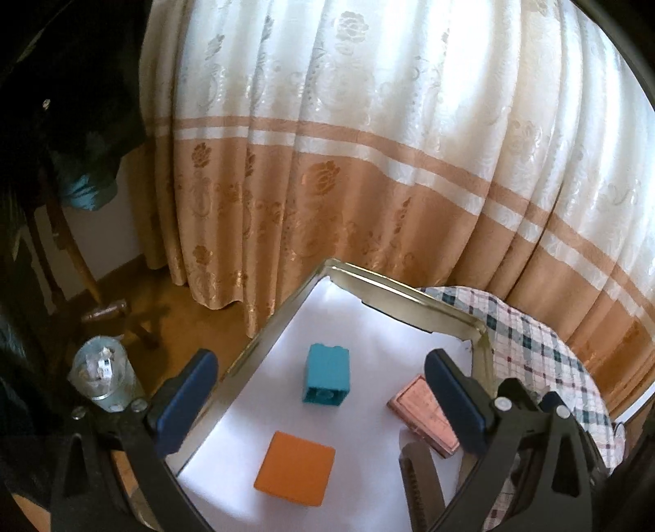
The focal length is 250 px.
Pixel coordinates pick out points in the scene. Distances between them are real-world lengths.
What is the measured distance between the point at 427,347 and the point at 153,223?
1087 mm

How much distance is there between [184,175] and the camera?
639 mm

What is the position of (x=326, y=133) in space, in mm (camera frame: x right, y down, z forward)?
(13, -287, 429)

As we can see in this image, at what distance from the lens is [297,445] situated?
4.69 inches

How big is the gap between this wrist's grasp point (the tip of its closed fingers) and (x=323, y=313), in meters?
0.123

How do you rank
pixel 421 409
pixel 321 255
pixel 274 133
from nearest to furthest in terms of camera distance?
pixel 421 409, pixel 274 133, pixel 321 255

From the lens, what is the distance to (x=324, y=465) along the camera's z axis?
0.112 m

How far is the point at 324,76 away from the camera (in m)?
0.350

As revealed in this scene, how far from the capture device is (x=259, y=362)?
19.4cm

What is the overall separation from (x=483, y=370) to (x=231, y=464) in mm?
228

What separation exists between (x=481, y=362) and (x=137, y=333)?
957 millimetres

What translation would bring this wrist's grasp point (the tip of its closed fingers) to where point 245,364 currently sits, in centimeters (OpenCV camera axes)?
(-5.4, 2.6, 3.6)

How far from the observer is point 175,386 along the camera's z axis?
71 mm

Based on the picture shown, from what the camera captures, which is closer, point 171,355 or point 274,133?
point 274,133

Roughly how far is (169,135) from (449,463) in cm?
97.0

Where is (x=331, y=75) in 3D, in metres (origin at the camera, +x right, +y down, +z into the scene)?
(0.022, -0.382, 0.351)

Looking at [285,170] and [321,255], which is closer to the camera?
[285,170]

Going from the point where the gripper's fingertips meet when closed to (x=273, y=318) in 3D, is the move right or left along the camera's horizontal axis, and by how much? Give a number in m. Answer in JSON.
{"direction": "left", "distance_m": 0.036}

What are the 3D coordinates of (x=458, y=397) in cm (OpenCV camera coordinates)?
(4.8, 4.1, 7.1)

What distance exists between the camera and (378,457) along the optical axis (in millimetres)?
151

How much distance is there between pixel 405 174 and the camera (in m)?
0.375

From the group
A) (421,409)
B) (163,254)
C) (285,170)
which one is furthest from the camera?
(163,254)

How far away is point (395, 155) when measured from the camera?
371mm

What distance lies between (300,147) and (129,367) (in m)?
0.724

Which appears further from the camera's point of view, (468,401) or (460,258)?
(460,258)

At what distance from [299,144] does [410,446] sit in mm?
503

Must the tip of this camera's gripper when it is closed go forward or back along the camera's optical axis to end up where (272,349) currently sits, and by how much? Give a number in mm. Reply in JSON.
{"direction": "forward", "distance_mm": 80}
